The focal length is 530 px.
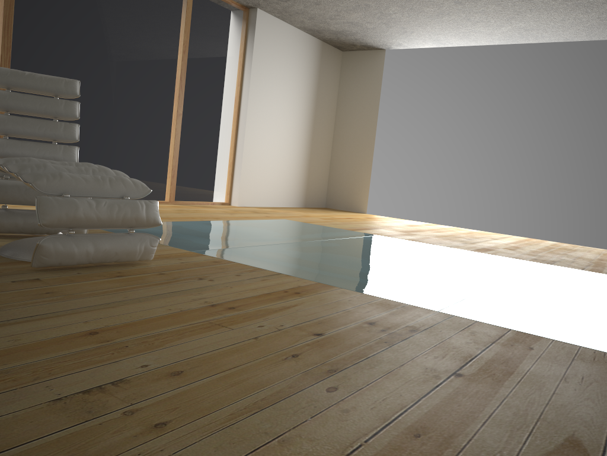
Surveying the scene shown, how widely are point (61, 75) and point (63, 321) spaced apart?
3.76 m

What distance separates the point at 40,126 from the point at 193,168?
2782 mm

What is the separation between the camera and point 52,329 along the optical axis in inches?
57.3

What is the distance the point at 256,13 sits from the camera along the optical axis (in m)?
6.45

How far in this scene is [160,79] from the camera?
5.56 metres

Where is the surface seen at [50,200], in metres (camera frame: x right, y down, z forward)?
(-1.01, -0.05, 2.09)

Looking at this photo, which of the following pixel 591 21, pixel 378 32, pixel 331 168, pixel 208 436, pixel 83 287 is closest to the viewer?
pixel 208 436

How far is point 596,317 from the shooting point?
237 centimetres

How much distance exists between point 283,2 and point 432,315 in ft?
16.3

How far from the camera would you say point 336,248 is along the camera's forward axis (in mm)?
3736

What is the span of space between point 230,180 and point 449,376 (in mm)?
5440

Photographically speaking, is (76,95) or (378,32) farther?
(378,32)

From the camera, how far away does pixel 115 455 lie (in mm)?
882

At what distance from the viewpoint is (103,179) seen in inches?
93.2

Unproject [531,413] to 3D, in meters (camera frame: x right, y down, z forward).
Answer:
(0.54, 0.47, 1.24)

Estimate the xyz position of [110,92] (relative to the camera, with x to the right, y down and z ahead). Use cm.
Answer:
(-186, -116, 508)

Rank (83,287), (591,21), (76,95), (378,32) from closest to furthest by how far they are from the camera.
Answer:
(83,287), (76,95), (591,21), (378,32)

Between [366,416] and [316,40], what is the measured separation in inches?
278

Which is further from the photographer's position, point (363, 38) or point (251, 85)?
point (363, 38)

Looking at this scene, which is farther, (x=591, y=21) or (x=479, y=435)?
(x=591, y=21)

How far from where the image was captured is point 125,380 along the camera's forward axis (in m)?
1.18

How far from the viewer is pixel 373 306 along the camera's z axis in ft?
7.01

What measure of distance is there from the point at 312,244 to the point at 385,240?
1.03 m
